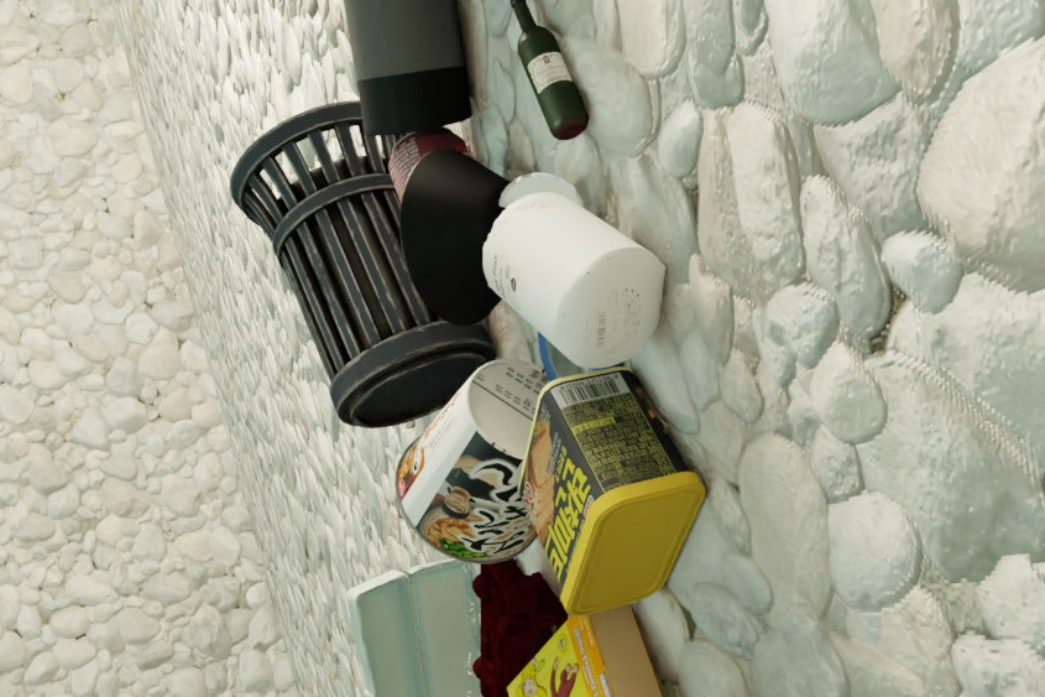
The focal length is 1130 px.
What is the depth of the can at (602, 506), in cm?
72.4
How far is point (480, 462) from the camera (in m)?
0.780
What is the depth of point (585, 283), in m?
0.655
